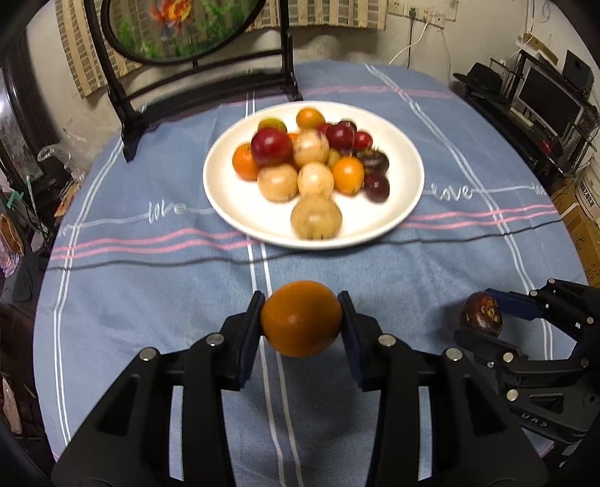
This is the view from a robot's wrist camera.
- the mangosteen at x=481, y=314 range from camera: 4.6 in
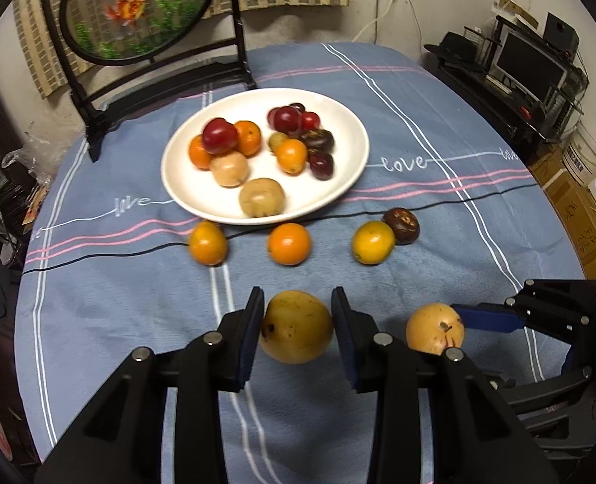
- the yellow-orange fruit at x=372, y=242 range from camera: 8.0 in
